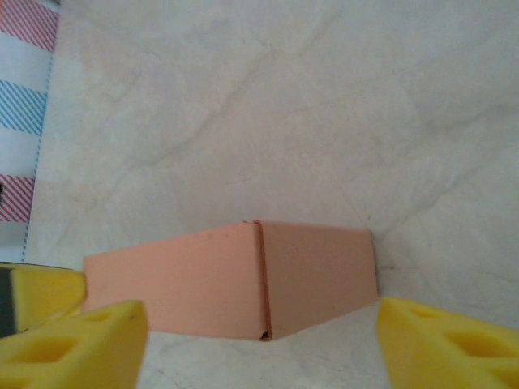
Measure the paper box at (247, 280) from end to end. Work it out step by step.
Actual size ≈ 17.2 cm
Endpoints: (87, 280), (375, 280)
Size in the image = 375 − 87 = 288 px
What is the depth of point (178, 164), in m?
0.317
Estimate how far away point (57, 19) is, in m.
0.617
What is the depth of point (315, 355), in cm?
20.4
